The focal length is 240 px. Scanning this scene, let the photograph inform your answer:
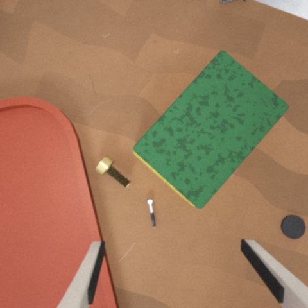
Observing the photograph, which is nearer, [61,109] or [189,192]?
[189,192]

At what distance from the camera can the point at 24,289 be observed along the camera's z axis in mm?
173

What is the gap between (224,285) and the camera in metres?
0.188

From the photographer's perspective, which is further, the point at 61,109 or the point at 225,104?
the point at 61,109

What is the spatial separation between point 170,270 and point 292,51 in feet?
0.667

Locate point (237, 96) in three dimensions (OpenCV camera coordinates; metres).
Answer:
(0.057, -0.039, 0.169)

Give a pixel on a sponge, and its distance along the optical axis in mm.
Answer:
(209, 129), 166 mm

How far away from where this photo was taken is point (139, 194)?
189 millimetres

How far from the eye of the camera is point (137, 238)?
0.186 metres

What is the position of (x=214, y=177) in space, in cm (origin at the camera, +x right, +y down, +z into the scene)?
(4.0, 1.6, 16.3)

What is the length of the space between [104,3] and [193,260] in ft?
0.726

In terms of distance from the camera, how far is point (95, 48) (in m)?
0.196

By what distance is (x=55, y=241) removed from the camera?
0.178 metres

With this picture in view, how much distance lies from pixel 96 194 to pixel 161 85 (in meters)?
0.102

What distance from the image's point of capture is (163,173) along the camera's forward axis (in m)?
0.161

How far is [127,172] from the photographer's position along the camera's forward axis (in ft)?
0.623

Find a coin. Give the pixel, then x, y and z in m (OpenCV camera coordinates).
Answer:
(293, 226), at (0.107, 0.056, 0.194)

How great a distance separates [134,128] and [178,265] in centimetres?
11.2

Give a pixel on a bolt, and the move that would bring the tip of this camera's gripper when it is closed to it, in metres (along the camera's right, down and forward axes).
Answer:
(109, 169), offset (-0.043, -0.036, 0.049)
